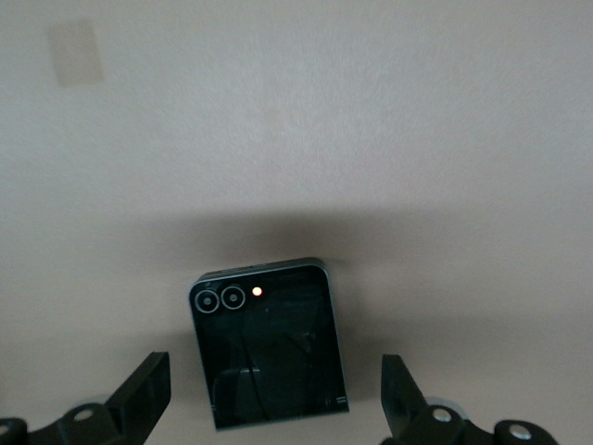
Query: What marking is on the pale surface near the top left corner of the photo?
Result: There is a faint tan, roughly rectangular patch on the surface.
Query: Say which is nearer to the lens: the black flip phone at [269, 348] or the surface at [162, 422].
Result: black flip phone at [269, 348]
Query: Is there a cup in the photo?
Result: No, there isn't.
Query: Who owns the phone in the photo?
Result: The photo can't show who owns the phone.
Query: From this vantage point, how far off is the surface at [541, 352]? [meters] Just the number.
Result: 0.196
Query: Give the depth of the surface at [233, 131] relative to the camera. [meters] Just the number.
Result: 0.180
